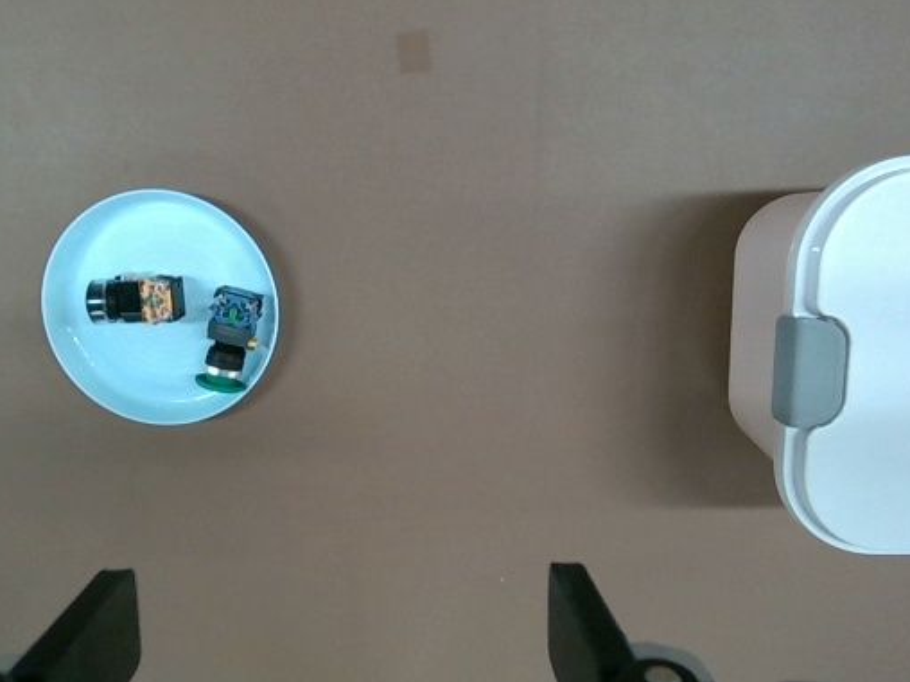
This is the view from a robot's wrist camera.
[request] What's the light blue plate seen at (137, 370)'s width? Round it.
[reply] 18 cm
